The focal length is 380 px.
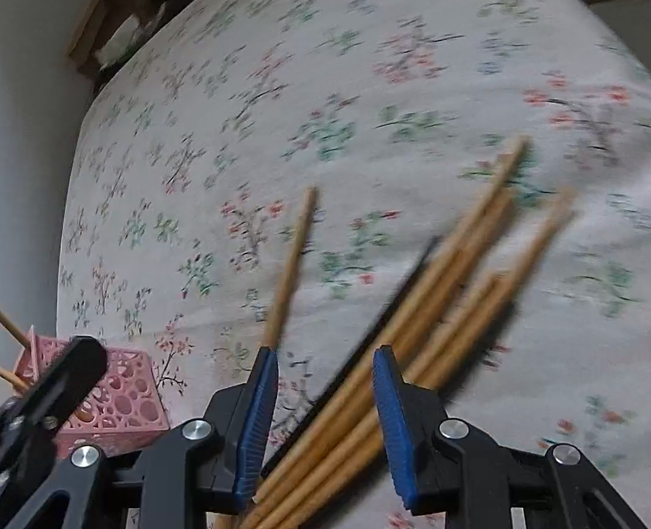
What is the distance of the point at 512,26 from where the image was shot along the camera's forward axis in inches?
6.36

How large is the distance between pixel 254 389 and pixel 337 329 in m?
0.094

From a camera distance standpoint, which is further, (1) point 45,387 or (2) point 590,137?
(2) point 590,137

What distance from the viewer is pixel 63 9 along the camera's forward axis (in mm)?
533

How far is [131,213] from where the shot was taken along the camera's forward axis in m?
0.318

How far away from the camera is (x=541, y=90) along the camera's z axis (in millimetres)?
150

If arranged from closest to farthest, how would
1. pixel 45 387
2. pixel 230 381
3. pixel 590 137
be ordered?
pixel 45 387 → pixel 590 137 → pixel 230 381

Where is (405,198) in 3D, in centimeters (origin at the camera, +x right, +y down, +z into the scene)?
(3.9, -3.3, 18.1)

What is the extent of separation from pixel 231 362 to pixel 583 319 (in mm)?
189

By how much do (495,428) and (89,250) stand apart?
0.403 meters

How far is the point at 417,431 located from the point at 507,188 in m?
0.122

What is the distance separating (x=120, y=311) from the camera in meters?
0.298

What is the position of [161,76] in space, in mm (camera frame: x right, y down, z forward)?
(-178, -206, 349)

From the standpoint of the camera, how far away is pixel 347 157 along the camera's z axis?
20.4 cm

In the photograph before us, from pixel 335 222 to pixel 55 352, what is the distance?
20.1cm

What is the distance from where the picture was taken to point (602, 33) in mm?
133

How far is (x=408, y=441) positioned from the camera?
71 mm

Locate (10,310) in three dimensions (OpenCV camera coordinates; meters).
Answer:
(-0.469, 0.067, 0.416)

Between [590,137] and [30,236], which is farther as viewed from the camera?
[30,236]

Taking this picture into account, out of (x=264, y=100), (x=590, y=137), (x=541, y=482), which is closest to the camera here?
(x=541, y=482)

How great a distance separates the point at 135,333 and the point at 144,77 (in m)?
0.303

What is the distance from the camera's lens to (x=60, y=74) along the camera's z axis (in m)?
0.538

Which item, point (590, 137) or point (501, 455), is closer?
point (501, 455)
